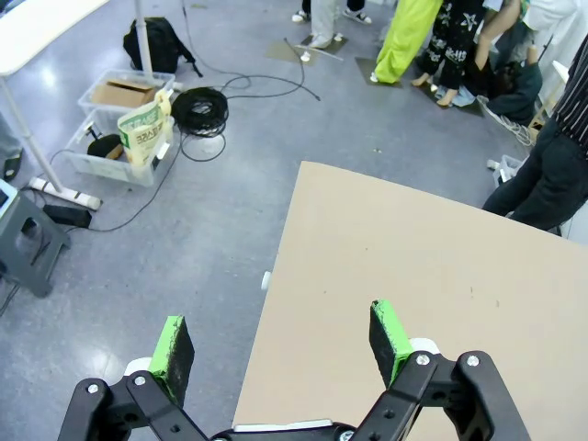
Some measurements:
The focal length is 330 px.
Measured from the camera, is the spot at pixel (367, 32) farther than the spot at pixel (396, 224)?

Yes.

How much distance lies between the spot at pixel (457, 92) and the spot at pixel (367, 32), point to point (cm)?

104 centimeters.

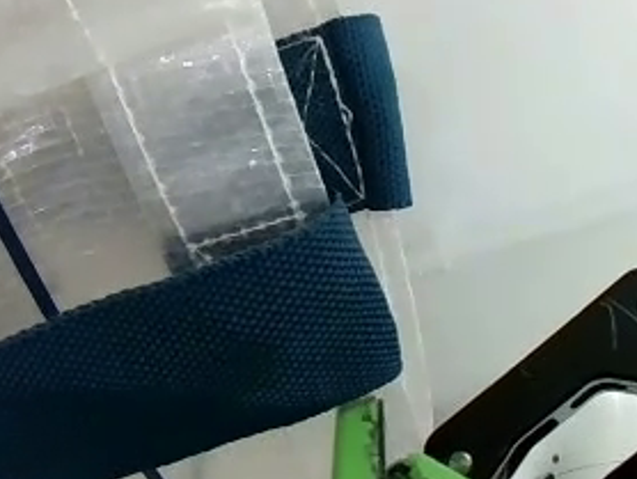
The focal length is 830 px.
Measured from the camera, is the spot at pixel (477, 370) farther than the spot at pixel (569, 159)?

Yes.

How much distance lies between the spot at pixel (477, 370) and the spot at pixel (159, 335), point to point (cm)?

129 centimeters.

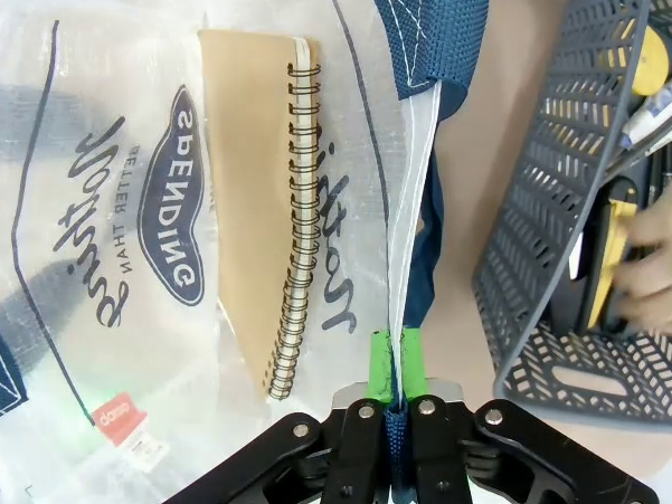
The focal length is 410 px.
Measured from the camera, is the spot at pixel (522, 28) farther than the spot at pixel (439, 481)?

Yes.

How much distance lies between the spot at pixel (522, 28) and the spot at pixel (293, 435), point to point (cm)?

31 centimeters.

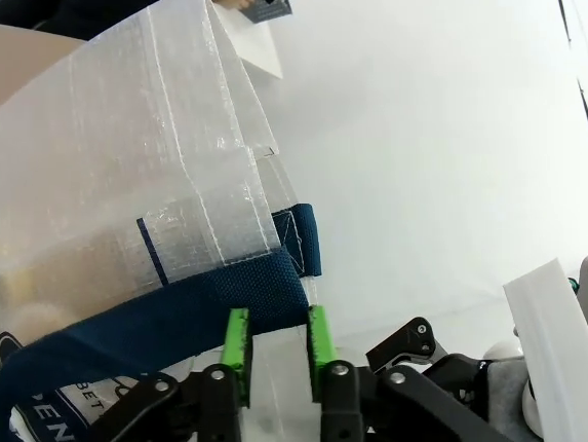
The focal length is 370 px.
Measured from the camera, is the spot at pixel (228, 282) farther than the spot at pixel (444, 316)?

No.

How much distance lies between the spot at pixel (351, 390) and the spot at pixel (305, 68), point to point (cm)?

118 centimeters.

